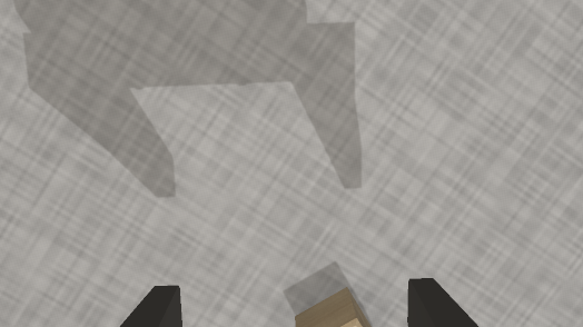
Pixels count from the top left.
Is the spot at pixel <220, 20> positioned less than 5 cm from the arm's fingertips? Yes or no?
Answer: no
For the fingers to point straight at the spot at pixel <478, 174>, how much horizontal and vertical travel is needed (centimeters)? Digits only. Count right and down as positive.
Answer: 7.4, -2.3
